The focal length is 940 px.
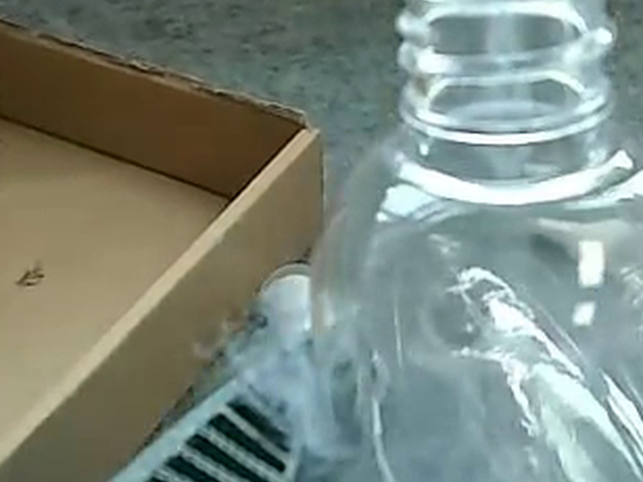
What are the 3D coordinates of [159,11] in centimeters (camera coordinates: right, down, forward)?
(-6.9, -9.9, 41.1)

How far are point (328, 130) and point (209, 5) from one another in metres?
0.108

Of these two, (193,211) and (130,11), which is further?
(130,11)

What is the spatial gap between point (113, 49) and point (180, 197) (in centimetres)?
10.5

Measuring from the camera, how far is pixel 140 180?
32.4 centimetres

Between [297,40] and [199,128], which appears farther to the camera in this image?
[297,40]

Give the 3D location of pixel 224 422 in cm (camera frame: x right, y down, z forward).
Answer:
(-1.1, 2.1, 11.2)

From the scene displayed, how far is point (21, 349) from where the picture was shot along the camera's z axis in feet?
0.897

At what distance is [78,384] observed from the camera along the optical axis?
211 mm

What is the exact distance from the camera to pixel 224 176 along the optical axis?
307 mm

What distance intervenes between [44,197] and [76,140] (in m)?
0.028

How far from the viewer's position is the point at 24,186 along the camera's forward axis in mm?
325

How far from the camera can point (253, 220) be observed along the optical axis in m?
0.254

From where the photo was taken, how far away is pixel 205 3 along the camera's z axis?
0.415 m

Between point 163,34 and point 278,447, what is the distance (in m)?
0.311

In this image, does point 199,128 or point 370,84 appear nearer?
point 199,128

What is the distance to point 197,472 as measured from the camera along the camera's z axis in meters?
0.105

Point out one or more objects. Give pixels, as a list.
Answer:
- clear bottle (506, 284)
